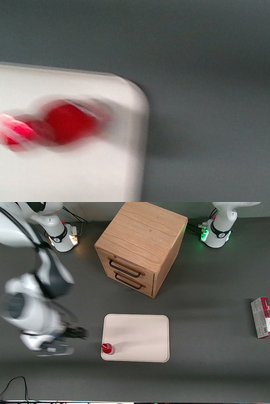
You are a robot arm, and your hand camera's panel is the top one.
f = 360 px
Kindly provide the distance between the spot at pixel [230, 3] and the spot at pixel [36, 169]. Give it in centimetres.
I'd say 32.1 cm.
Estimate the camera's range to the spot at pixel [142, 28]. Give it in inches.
I'd say 17.6 in.
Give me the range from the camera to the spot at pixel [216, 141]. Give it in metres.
The spot at pixel [216, 141] sits about 0.427 m away.
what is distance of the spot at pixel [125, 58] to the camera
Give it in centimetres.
Roughly 45.0 cm from the viewpoint.
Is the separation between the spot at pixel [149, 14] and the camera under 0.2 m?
Nope.
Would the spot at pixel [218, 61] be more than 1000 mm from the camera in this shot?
Nope.
